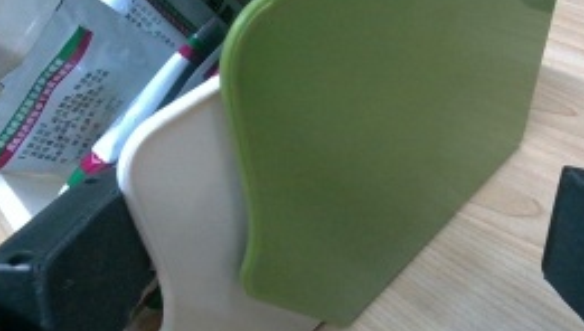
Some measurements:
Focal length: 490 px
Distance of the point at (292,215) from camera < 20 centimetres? yes
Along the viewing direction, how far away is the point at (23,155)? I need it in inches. 6.8 inches
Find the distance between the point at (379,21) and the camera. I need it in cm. 10.3 centimetres
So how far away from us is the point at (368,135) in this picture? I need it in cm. 12.1 centimetres
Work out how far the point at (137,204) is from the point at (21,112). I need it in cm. 10.8 centimetres
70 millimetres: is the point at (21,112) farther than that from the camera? yes
